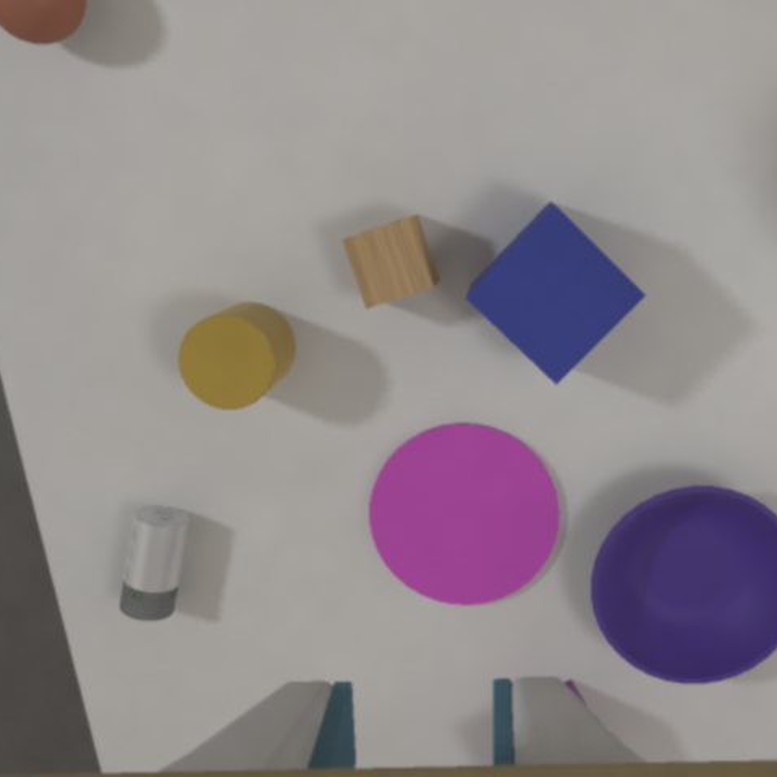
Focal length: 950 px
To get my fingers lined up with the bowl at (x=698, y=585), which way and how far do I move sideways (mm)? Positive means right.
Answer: 113
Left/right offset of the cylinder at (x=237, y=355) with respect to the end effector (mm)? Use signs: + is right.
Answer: -100
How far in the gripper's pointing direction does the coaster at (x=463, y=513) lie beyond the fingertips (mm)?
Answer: 329
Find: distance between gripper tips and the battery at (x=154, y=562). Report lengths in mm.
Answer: 361
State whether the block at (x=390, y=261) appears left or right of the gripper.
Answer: left
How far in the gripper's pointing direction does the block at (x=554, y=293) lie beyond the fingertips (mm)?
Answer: 277
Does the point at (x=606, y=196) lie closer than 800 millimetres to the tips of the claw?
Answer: yes
